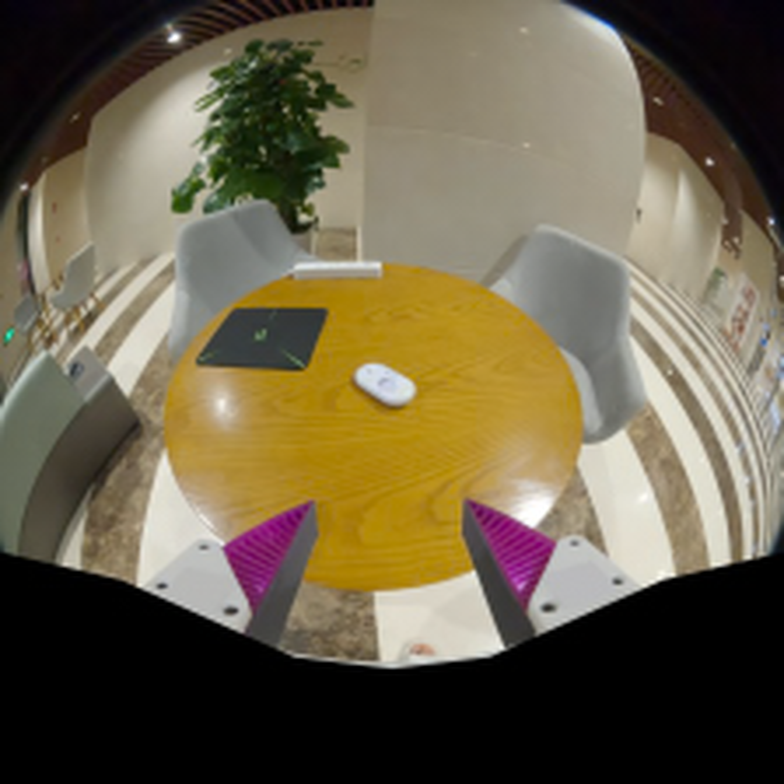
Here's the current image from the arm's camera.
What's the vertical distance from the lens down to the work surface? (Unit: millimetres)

357 mm.

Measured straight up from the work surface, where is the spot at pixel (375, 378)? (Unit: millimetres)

17 mm.

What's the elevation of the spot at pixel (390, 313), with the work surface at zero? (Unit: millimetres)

0 mm.

